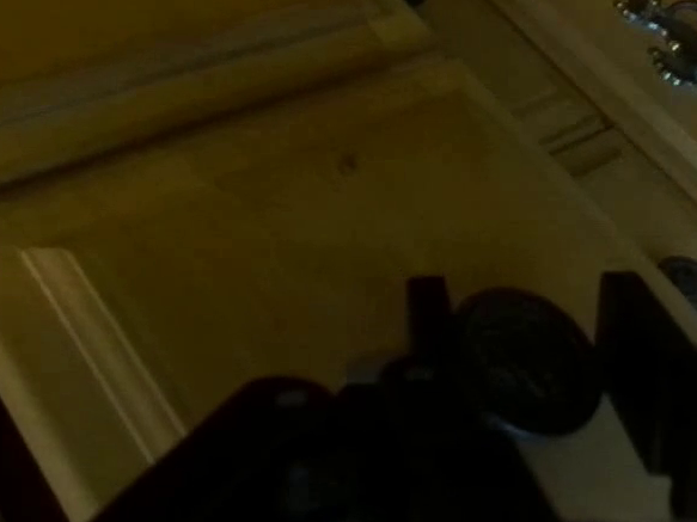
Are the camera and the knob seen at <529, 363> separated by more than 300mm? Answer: No
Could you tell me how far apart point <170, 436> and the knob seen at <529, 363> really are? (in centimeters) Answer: 7.0cm
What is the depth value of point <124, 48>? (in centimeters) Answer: 21.9cm
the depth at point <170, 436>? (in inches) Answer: 6.7in
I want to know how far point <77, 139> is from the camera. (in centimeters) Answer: 21.0cm
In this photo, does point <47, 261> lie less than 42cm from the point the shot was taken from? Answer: Yes
